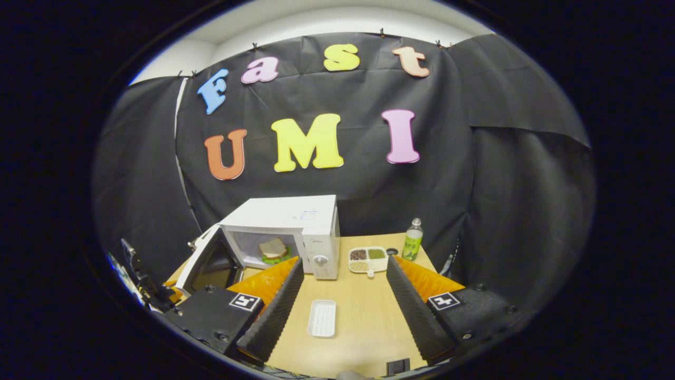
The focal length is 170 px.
Depth estimate for the divided white dish located at (368, 258), please. No need to be exact. Answer: 25 inches
Which one's further back, the small white rectangular tray located at (322, 319) or the sandwich located at (273, 249)? Answer: the sandwich
checking depth order, pixel (349, 123) or the green bottle located at (413, 240) nearer the camera? Answer: the green bottle located at (413, 240)
Could you estimate how far pixel (363, 295) is from the camera? No need to be exact. Answer: 18 inches
